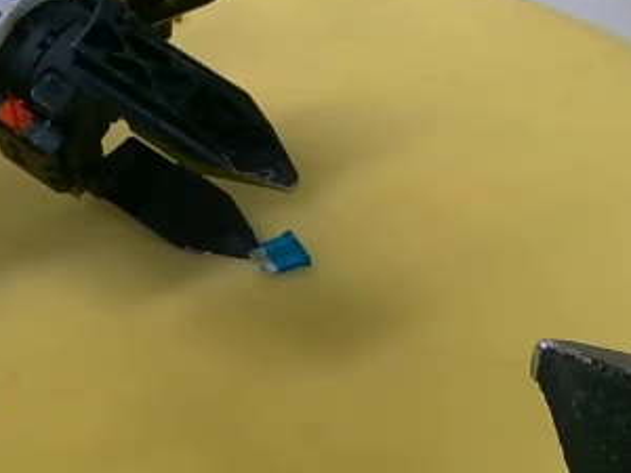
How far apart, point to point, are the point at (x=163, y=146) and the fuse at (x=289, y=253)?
7.9 centimeters
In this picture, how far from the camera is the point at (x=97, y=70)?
25.1 centimeters
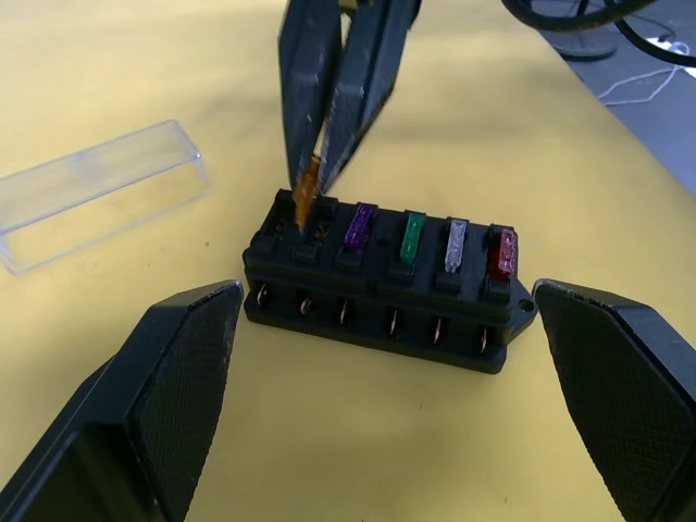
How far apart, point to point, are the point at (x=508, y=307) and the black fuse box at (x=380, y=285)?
4.2 centimeters
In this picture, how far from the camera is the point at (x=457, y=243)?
15.1 centimeters
